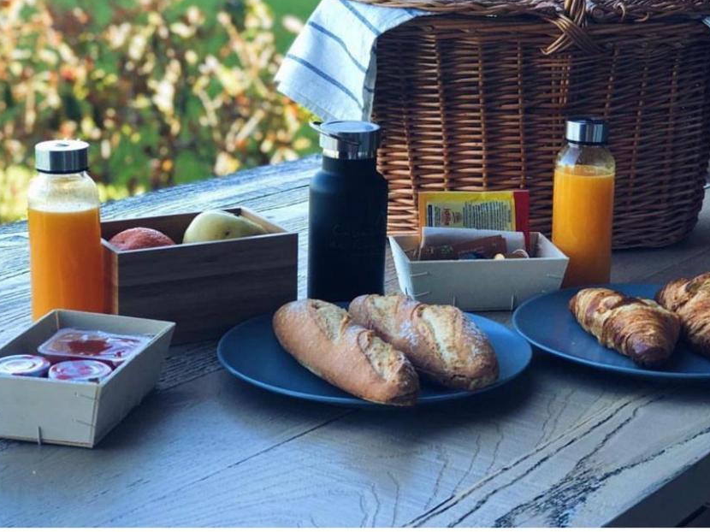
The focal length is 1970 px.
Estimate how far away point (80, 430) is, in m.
1.560
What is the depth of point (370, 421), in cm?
163.1
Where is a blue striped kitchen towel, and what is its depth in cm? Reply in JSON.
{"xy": [352, 66], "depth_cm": 200.7}
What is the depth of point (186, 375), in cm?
171.0
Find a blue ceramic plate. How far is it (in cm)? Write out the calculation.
Position in the image: (297, 382)
Endpoints: (218, 359), (528, 364)
Size in pixels = sqrt((528 - 218)^2 + (364 - 359)^2) = 310 px
Actual size: about 26.7 cm
Depth = focal length * actual size / size in pixels = 1970 * 26.7 / 310 = 169.7 cm
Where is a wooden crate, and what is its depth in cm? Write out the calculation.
Position in the image: (202, 276)
Endpoints: (106, 276), (297, 276)
Size in pixels = 297 - 106 = 191 px
Actual size: about 17.1 cm
Depth = focal length * actual size / size in pixels = 1970 * 17.1 / 191 = 176.4 cm
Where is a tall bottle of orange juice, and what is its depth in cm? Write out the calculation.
Position in the image: (64, 231)
Endpoints: (59, 140), (70, 308)
Size in pixels = sqrt((70 - 59)^2 + (308 - 140)^2) = 168 px
Actual size: about 14.8 cm
Depth = focal length * actual size / size in pixels = 1970 * 14.8 / 168 = 173.5 cm
